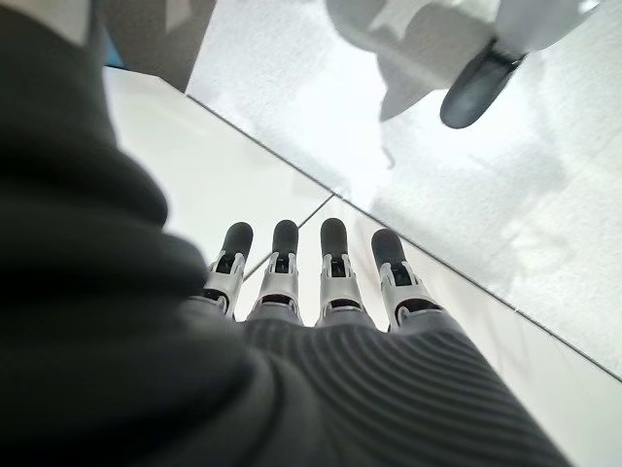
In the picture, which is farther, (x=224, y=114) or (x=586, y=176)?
(x=224, y=114)

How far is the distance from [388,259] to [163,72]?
60.9 cm

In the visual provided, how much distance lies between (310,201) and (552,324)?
0.436 metres

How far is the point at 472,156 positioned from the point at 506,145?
0.153 feet

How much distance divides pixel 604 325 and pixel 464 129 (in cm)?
36.8

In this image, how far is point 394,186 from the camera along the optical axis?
49.8 cm

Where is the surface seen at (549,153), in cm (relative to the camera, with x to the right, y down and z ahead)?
(39.1, -12.2, 42.1)

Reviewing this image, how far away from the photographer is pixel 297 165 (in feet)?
1.780

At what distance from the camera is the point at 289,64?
20.00 inches

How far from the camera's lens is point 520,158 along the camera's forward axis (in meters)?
0.434

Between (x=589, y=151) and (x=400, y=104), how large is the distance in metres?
0.274

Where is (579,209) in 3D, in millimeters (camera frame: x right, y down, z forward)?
(436, -39, 419)

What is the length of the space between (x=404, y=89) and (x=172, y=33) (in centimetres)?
42.9

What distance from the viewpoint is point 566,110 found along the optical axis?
404 millimetres

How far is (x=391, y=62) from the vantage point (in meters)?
0.457

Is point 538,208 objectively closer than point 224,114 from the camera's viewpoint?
Yes

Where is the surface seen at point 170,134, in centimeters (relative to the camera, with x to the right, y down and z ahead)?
(-14.8, -13.1, 37.5)

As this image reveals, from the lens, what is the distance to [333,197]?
456 mm

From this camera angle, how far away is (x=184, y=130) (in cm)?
40.3

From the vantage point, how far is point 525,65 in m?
0.408
